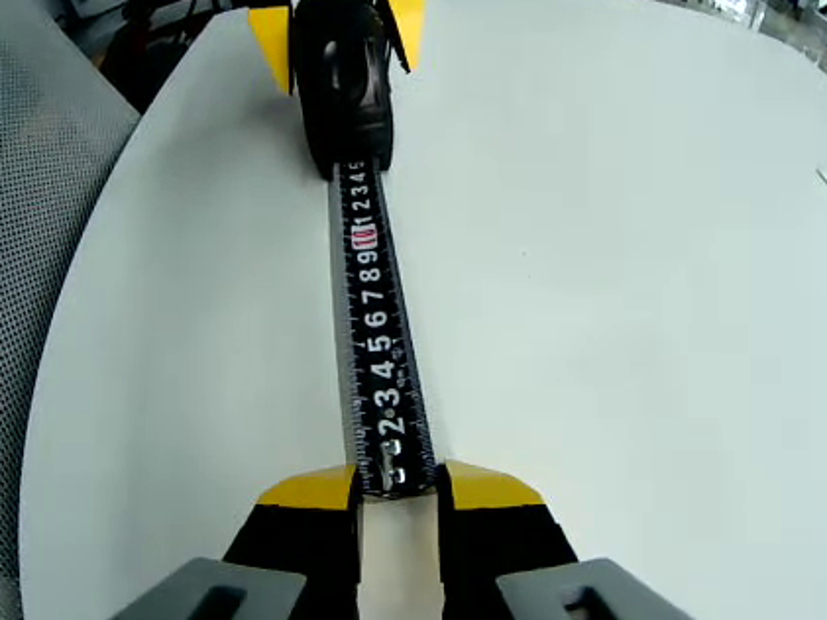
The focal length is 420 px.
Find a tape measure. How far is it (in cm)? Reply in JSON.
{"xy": [387, 426], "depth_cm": 11.9}
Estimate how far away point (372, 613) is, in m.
0.097
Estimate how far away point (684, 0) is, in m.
2.890
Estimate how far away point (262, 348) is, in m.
0.157
